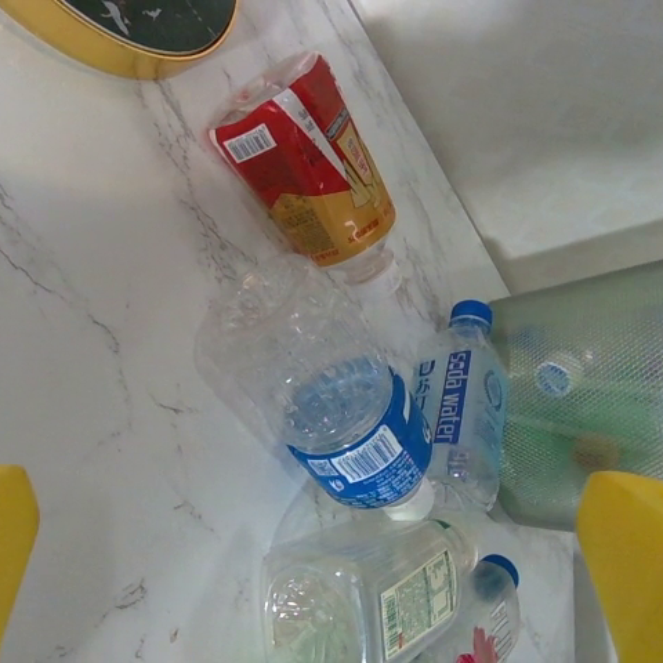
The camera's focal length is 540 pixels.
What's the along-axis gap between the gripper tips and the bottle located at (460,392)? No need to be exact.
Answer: roughly 23 cm
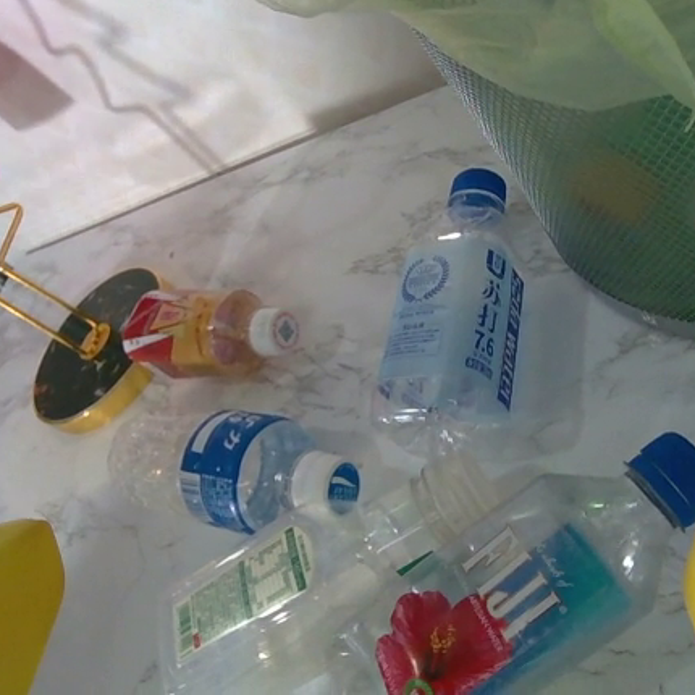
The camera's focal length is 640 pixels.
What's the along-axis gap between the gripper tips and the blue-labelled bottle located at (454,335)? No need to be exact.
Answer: roughly 19 cm
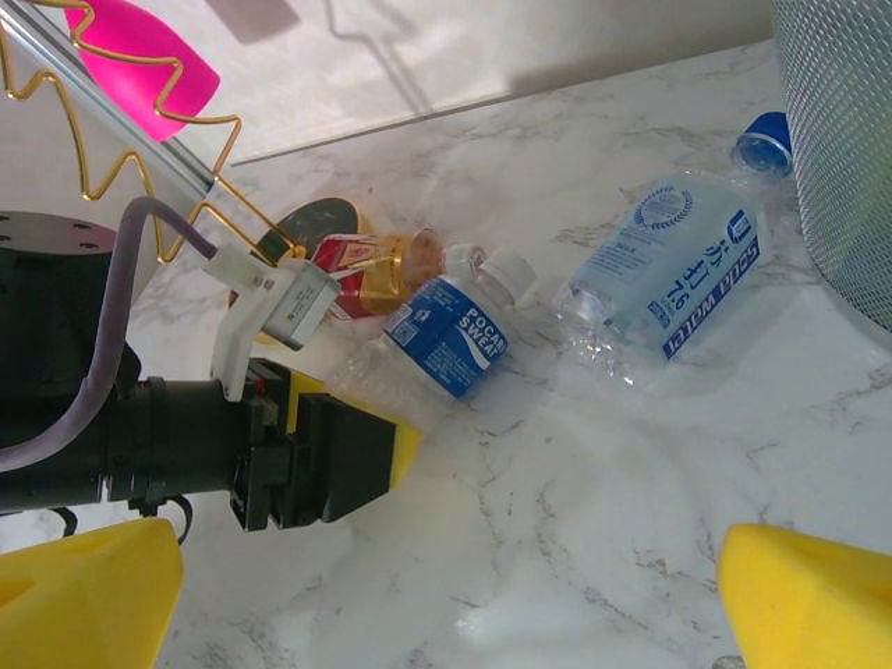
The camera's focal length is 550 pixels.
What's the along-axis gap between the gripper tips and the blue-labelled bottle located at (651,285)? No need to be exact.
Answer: roughly 17 cm
